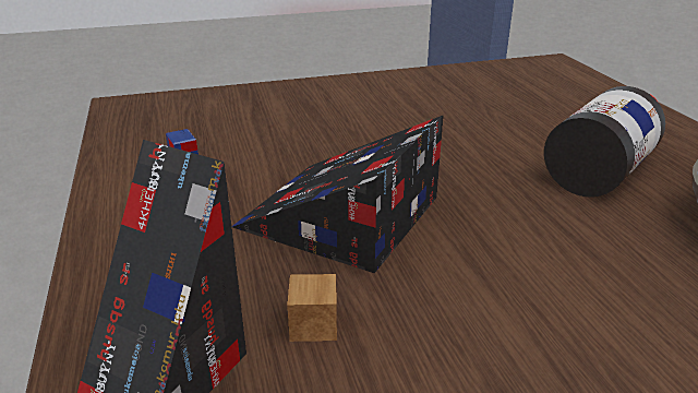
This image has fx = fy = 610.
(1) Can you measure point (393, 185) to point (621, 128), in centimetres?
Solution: 17.5 cm
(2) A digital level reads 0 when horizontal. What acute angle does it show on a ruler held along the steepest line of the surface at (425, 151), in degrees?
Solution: 90 degrees
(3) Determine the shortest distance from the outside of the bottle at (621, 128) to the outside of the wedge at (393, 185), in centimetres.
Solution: 8.3 cm
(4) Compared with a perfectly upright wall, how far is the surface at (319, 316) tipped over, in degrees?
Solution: 0 degrees
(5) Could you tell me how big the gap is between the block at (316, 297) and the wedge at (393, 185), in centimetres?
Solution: 3.9 cm
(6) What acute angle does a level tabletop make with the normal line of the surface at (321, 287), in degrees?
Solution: 90 degrees
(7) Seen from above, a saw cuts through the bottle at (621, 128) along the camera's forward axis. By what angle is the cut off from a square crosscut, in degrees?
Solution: 49 degrees
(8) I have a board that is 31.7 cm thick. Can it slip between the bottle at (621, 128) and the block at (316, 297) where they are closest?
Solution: no
